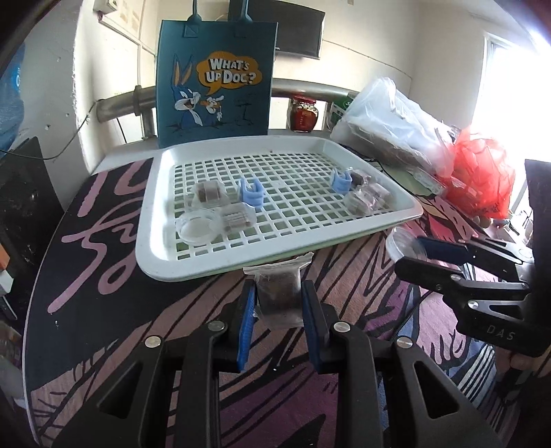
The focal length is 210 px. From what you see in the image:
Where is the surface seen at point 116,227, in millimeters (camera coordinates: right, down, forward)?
(-183, -4, 191)

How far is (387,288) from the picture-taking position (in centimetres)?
17.3

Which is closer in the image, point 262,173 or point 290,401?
point 290,401

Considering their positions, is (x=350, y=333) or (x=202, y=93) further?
(x=202, y=93)

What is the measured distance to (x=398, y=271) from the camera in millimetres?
134

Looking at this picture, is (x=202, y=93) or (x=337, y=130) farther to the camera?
(x=337, y=130)

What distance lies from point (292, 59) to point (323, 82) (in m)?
0.36

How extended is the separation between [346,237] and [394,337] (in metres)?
0.09

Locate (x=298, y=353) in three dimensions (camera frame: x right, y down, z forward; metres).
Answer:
(0.015, 0.083, 0.126)

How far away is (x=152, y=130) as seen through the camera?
0.43 metres

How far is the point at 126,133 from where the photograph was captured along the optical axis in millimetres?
523

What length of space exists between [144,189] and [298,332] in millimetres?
264

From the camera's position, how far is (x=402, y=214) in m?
0.20

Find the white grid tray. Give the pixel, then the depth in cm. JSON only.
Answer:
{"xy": [238, 256], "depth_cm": 13.8}

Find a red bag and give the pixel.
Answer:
(478, 179)

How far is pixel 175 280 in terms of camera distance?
0.400 feet

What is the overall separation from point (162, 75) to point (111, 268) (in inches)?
14.84

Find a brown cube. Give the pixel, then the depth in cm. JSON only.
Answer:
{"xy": [280, 293], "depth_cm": 11.1}

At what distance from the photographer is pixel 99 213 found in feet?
0.67

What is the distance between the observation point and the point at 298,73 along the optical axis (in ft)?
4.42
